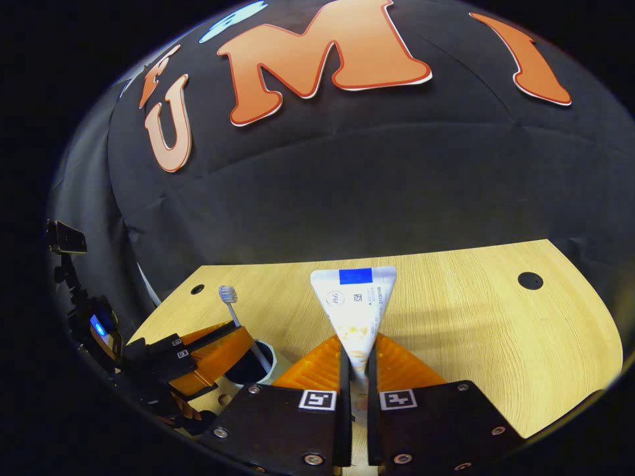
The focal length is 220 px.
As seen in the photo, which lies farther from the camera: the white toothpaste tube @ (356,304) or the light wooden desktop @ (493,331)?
the light wooden desktop
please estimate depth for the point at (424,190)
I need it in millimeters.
317 mm
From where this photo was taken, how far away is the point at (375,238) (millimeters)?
416 mm
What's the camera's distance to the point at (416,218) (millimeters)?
358 mm
